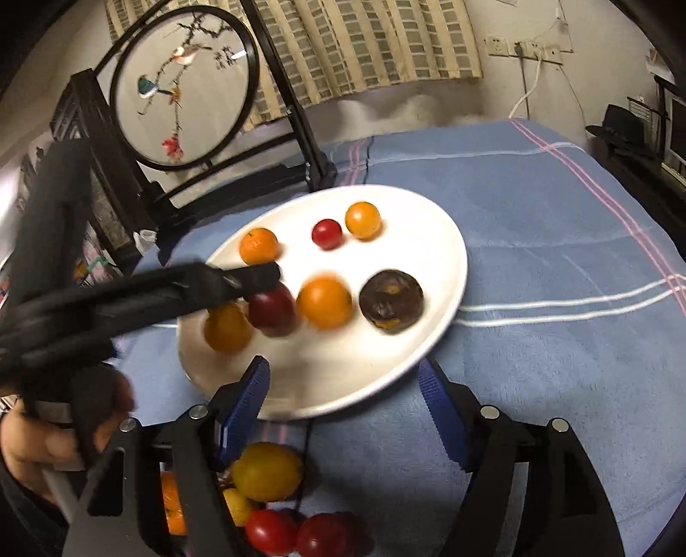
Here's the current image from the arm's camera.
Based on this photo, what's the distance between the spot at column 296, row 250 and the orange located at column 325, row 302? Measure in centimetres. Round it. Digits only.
13
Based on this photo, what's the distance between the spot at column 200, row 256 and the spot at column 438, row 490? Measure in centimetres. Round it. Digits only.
42
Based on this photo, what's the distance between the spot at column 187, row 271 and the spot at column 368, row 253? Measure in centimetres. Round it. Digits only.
18
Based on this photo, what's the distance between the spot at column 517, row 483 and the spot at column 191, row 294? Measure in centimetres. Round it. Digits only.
17
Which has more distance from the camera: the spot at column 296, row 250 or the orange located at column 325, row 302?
spot at column 296, row 250
